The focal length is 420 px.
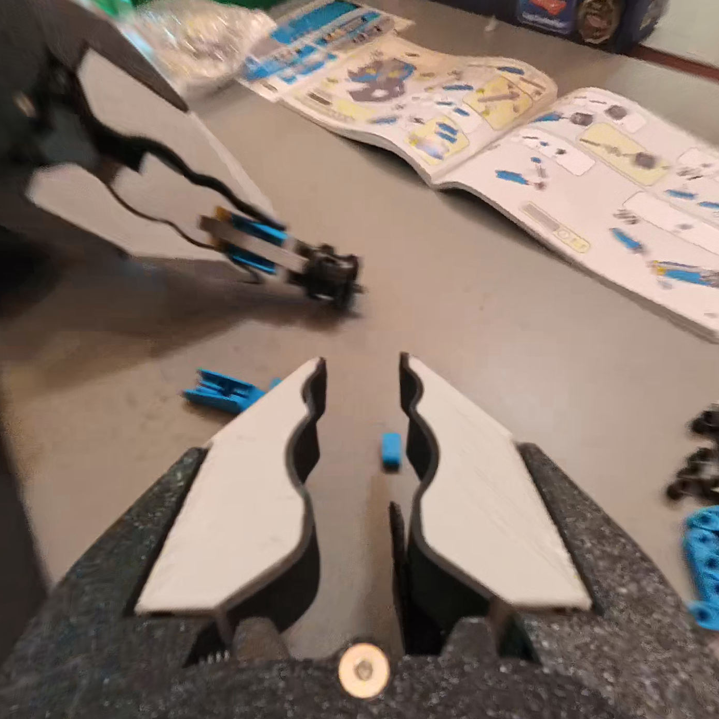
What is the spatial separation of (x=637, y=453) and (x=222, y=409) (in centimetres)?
19.0

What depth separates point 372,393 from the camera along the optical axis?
20.6 cm

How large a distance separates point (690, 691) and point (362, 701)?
0.041 m

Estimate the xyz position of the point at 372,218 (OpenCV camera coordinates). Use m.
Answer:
(0.009, -0.088, 0.282)

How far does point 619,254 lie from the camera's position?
0.229m

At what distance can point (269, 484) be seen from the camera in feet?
0.269

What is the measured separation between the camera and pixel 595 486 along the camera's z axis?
0.536 feet

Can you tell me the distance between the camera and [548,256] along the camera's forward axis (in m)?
0.240

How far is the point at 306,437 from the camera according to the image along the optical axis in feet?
0.331

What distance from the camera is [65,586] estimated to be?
0.063 meters

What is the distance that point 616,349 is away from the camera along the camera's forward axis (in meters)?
0.199

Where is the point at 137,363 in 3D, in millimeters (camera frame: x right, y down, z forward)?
(-126, 4, 241)

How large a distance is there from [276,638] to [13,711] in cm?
3.2

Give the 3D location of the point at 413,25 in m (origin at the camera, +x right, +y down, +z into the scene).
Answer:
(0.052, -0.312, 0.433)

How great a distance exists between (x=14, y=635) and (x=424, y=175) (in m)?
0.315

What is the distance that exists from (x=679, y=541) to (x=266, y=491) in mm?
159

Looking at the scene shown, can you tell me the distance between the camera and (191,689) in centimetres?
4.6
